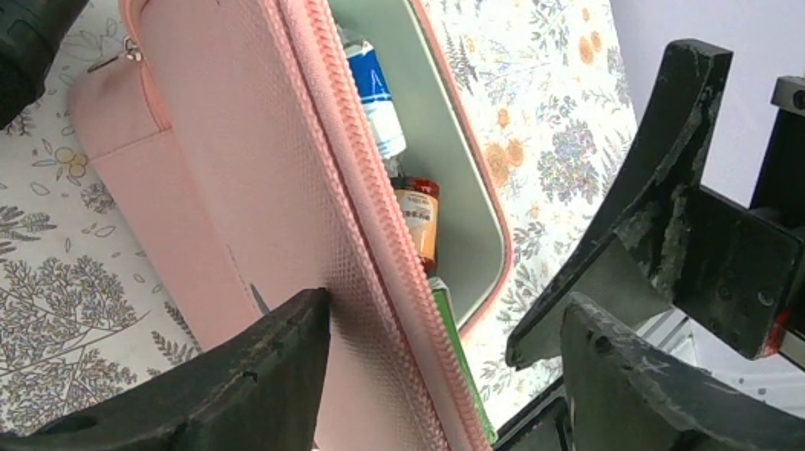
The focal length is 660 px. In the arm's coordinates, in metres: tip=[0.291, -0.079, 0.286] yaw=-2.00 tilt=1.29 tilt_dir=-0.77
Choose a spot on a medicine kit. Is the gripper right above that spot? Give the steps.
Medicine kit: at (233, 133)
Spot straight below the gripper: (23, 348)
Gap right in the picture ~ -0.036 m (measured in the arm's xy plane; from this camera angle, the point appears right of the landing spot)
Gap up in the picture ~ 0.040 m
Picture right, in the arm's axes = (cos(yaw), sin(yaw)) = (cos(-2.00), sin(-2.00)) = (-0.416, -0.909)
Picture up, in the arm's axes = (-sin(yaw), cos(yaw)) = (0.909, -0.416)
Move = gap right * picture right + gap up * picture up = -0.036 * (-0.416, -0.909) + 0.040 * (0.909, -0.416) = (0.051, 0.016) m
Target = tip + move = (0.291, -0.079) + (0.051, 0.016) = (0.342, -0.063) m
Distance to move = sqrt(0.051**2 + 0.016**2) = 0.053 m
Lined up (within 0.02 m)? 0.053 >= 0.02, so no
